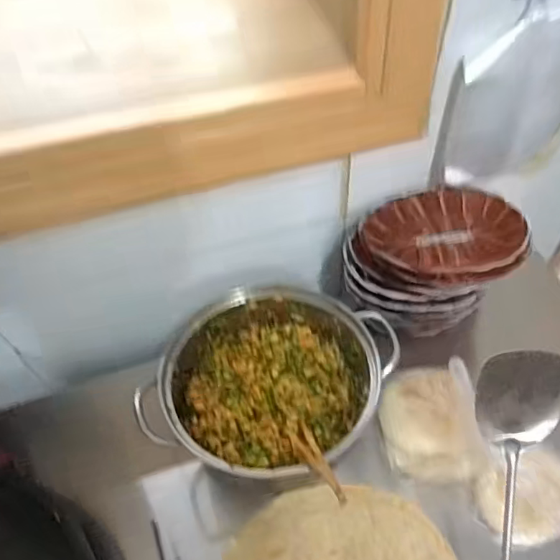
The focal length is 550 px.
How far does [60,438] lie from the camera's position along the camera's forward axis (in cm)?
77.9

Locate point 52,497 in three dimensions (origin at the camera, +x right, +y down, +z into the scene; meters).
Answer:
(-0.253, 0.247, 0.614)

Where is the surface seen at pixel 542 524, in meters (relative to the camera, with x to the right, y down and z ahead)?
(0.288, 0.265, 0.531)

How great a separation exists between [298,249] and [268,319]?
13.6cm

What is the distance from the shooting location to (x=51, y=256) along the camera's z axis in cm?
73.3

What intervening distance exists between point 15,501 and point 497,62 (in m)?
0.705

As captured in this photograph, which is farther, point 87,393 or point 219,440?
point 87,393

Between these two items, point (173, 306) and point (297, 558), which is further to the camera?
point (173, 306)

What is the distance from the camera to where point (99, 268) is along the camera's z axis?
774 millimetres

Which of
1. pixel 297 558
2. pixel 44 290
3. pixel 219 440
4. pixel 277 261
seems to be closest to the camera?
pixel 297 558

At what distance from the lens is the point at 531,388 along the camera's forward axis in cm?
46.3

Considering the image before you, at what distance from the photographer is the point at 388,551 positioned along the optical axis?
547 mm

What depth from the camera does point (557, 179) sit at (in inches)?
34.54

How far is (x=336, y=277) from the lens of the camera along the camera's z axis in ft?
2.599

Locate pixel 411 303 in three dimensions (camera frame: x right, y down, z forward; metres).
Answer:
(0.165, 0.031, 0.673)

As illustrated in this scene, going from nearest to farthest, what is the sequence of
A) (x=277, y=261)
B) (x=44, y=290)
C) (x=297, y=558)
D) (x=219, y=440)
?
(x=297, y=558) → (x=219, y=440) → (x=44, y=290) → (x=277, y=261)

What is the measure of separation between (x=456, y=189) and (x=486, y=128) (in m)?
0.081

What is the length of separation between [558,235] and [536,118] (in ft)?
1.052

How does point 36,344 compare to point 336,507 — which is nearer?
point 336,507

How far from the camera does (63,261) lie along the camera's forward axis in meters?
0.745

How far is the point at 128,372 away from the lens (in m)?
0.834

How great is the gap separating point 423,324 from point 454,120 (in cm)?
24.1

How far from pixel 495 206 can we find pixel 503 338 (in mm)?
271
